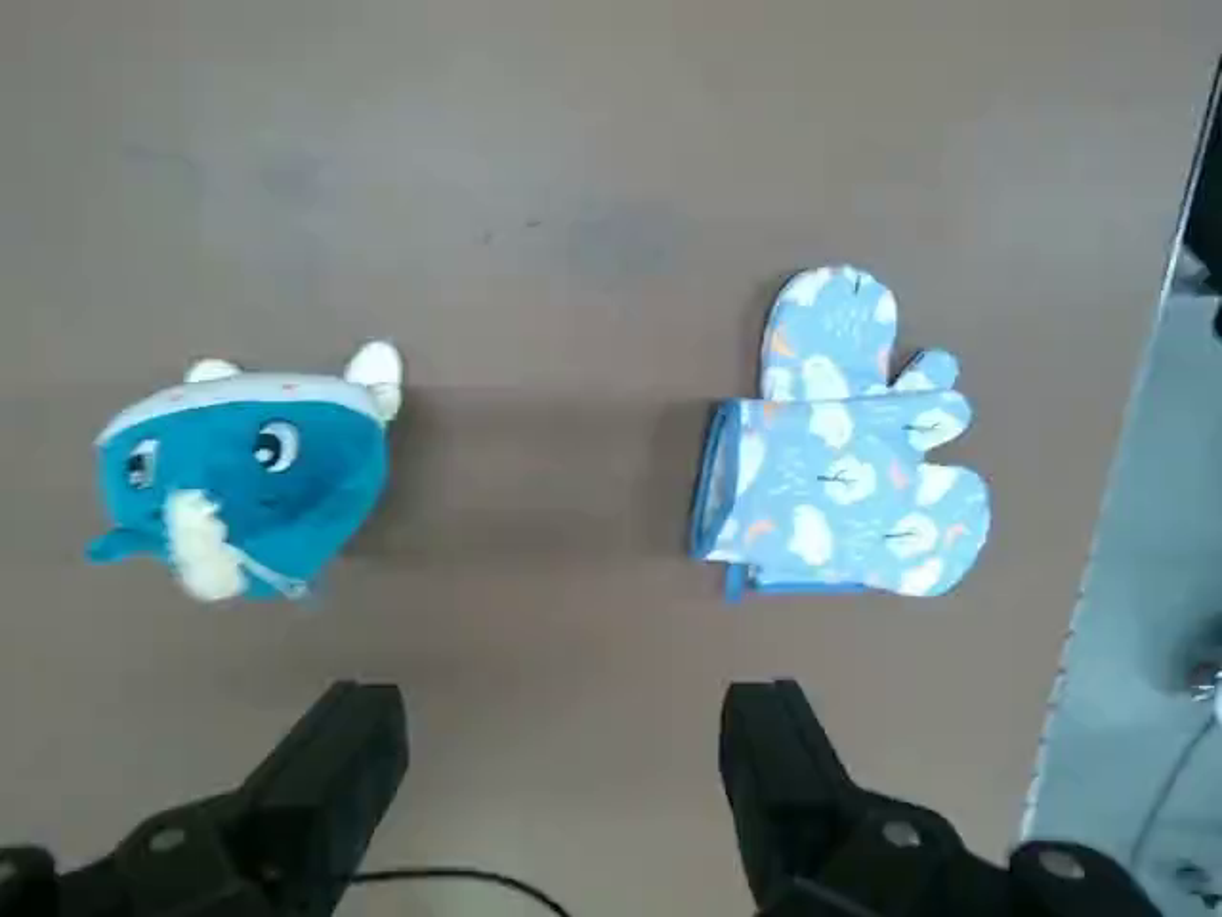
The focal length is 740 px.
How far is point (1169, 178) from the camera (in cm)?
61.5
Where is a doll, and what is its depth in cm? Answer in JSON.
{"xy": [245, 476], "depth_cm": 33.8}
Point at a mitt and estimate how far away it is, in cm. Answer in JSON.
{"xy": [841, 447], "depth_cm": 56.4}
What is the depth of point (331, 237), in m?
0.488
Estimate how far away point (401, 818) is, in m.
0.605
